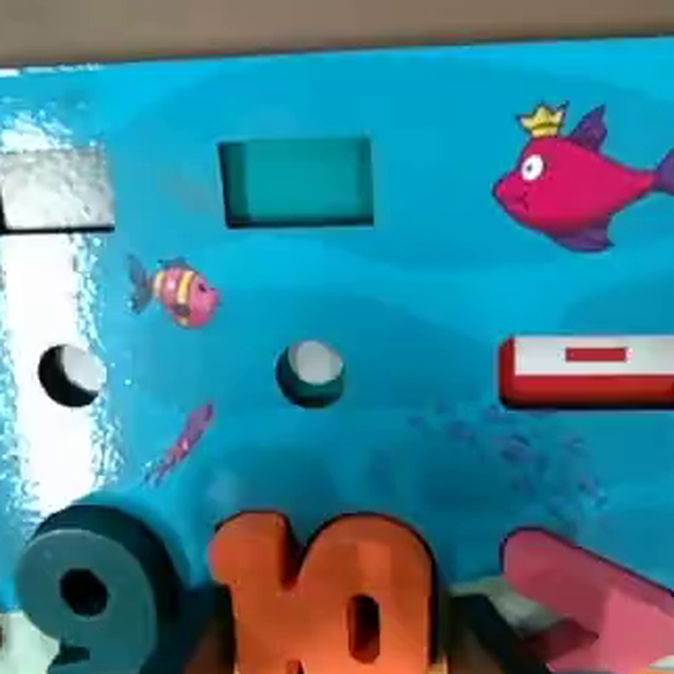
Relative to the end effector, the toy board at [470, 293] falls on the right.
